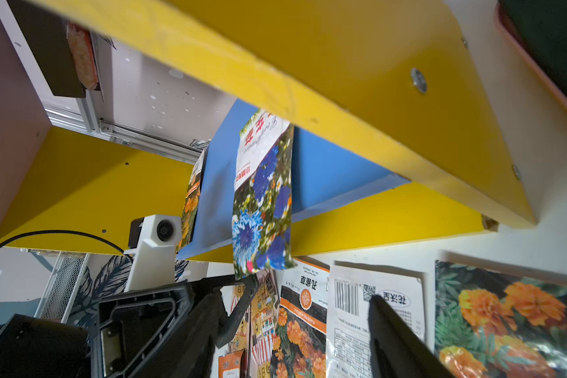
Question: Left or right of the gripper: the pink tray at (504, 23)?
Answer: right

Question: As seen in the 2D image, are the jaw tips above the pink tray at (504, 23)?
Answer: no

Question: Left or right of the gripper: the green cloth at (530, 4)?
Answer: right

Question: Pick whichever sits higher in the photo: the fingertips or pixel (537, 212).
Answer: pixel (537, 212)

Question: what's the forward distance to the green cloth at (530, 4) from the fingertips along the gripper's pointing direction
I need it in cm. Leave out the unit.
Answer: 14.3

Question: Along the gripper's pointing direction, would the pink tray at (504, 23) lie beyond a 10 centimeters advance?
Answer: yes

